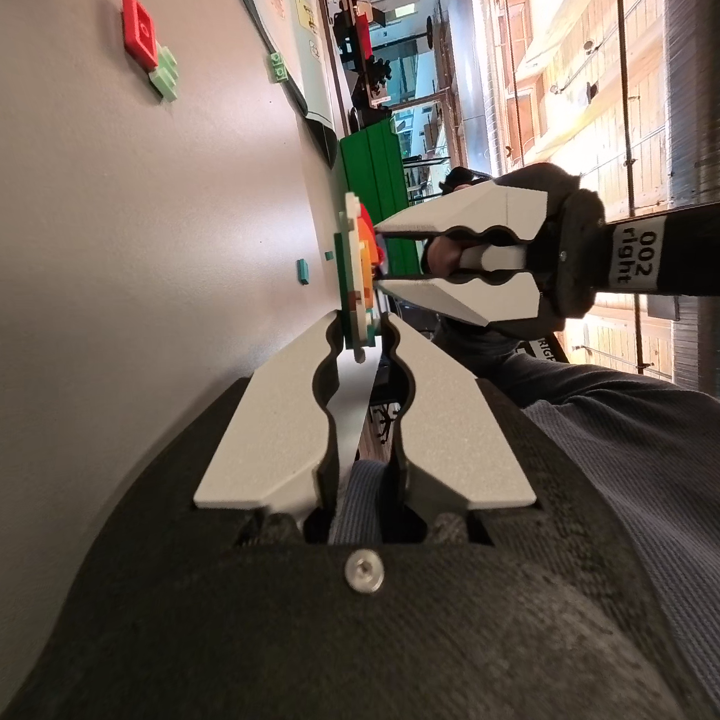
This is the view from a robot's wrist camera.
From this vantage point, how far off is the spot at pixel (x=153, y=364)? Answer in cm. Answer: It's about 8.7cm away.
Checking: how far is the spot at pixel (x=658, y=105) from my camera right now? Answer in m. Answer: The camera is 2.746m from the spot at pixel (x=658, y=105).
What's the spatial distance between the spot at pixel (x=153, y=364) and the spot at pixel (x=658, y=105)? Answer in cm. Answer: It comes to 442.2cm.
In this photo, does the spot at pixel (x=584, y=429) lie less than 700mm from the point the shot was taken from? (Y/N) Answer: Y
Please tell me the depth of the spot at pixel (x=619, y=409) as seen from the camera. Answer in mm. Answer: Roughly 295mm from the viewpoint.
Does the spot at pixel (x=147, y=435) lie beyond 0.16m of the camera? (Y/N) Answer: N
